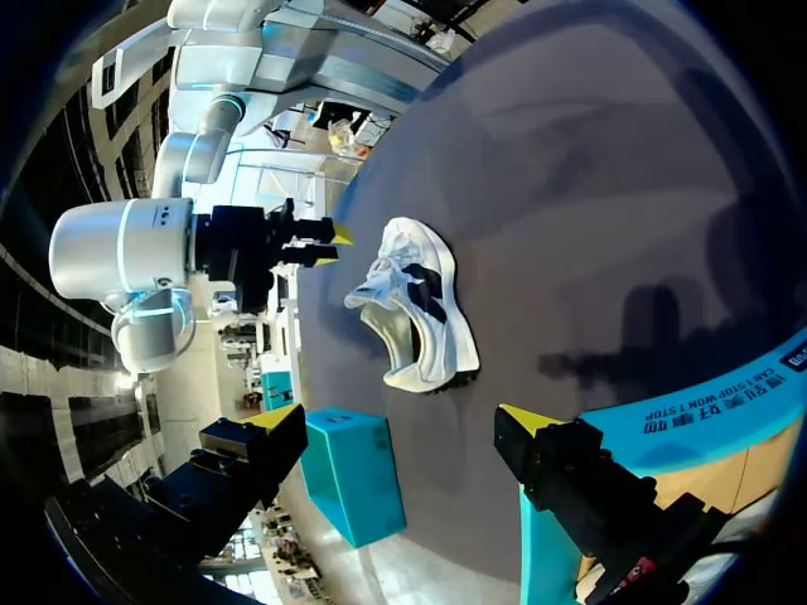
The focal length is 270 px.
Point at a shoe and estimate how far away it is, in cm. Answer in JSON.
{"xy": [407, 301], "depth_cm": 33.1}
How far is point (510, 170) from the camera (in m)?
0.30
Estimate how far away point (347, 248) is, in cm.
71.1
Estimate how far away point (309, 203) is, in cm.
318.5
